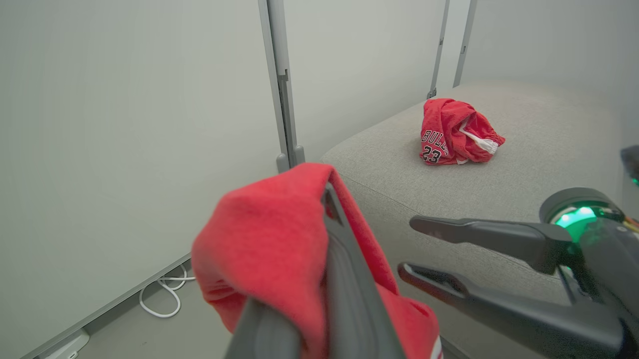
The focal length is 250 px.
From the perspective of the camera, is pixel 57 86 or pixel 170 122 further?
pixel 170 122

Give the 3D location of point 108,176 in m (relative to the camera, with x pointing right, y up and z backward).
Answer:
(-0.433, -0.010, -0.489)

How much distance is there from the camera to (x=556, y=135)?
1.726 ft

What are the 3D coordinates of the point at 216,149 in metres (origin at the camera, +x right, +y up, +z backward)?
(-0.269, 0.059, -0.641)

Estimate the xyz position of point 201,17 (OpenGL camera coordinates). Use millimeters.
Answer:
(-251, 331, -512)

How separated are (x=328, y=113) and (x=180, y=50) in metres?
0.512

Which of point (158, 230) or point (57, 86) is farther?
point (158, 230)

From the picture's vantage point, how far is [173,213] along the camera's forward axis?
61.4 centimetres

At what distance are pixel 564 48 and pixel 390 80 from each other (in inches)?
26.33

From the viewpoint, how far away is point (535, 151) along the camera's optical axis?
0.477 m

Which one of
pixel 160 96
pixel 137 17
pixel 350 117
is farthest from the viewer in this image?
pixel 350 117

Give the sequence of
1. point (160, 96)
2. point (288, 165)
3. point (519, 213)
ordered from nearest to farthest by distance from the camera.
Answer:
point (519, 213)
point (160, 96)
point (288, 165)

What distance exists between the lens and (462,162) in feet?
1.496

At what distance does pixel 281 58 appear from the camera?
0.687 meters

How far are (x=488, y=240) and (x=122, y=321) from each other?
0.840m

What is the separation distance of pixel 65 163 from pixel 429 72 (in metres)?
1.511

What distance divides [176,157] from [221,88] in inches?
7.76

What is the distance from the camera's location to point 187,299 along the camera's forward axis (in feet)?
2.128

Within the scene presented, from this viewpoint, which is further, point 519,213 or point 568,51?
point 568,51

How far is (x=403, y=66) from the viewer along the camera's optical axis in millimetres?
1139

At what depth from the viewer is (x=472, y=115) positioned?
1.430 ft

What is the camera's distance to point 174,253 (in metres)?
0.654

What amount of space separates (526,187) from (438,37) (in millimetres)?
1183
